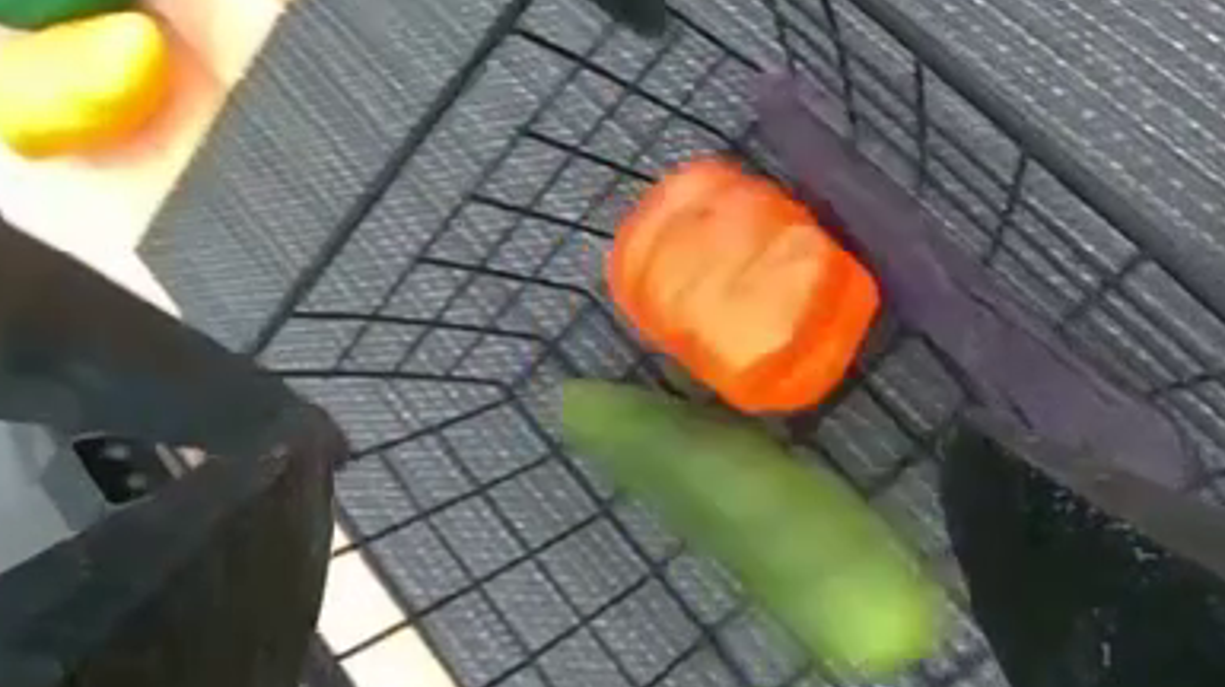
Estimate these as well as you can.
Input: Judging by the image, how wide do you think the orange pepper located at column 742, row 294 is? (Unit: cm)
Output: Approximately 7.8 centimeters.
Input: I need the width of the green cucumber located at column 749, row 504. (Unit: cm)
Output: Approximately 3.5 centimeters.
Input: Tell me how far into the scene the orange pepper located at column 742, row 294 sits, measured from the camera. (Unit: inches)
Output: Approximately 11.4 inches.
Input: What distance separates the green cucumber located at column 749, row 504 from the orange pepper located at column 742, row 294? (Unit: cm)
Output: Approximately 5.8 centimeters.
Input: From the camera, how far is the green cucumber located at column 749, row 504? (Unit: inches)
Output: Approximately 10.8 inches.
